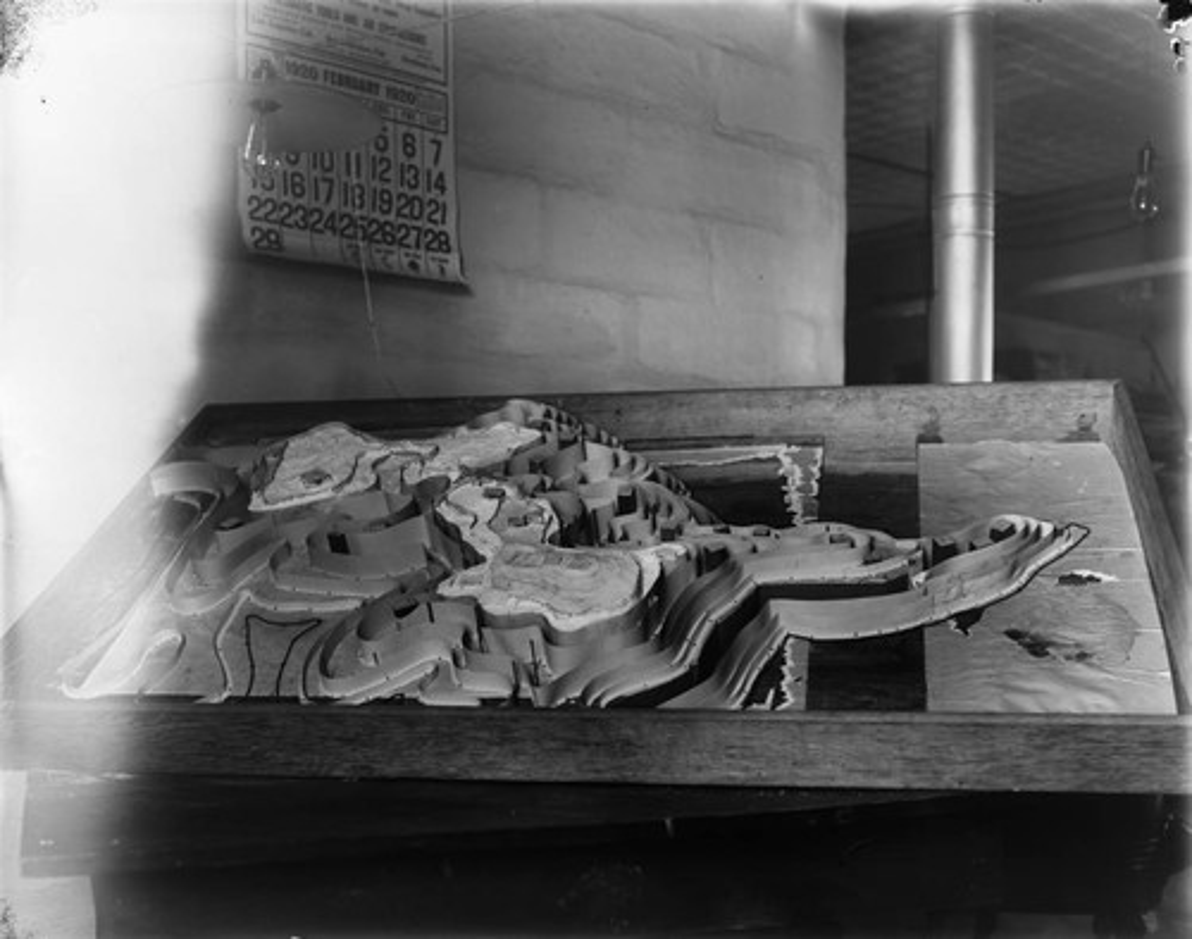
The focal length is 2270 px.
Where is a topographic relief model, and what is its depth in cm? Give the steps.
Location: (511, 580)
Endpoints: (60, 673), (1076, 537)
Size in pixels = √((1076 − 60)² + (673 − 537)²) = 1025 px
True size ≈ 110.6 cm
Depth = focal length × true size ÷ size in pixels = 2270 × 110.6 ÷ 1025 = 244.9 cm
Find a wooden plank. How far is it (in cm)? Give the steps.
Location: (730, 418)
Endpoints: (179, 439), (1109, 411)
Size in pixels = √((1109 − 179)² + (439 − 411)²) = 930 px
True size ≈ 114.2 cm
Depth = focal length × true size ÷ size in pixels = 2270 × 114.2 ÷ 930 = 278.7 cm
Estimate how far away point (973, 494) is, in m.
2.604
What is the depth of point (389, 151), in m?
3.522
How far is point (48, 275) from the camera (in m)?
3.100
